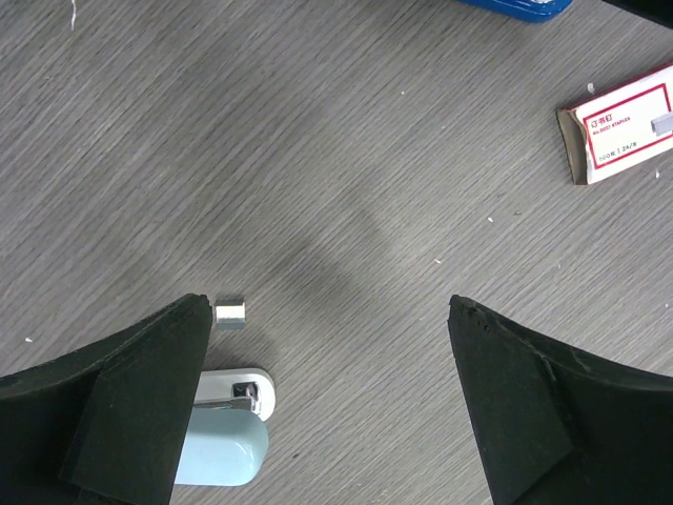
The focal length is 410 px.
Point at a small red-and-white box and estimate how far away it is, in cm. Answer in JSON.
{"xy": [626, 130], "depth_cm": 19.8}
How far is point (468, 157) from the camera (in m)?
0.205
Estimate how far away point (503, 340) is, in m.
0.103
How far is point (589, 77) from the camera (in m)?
0.202
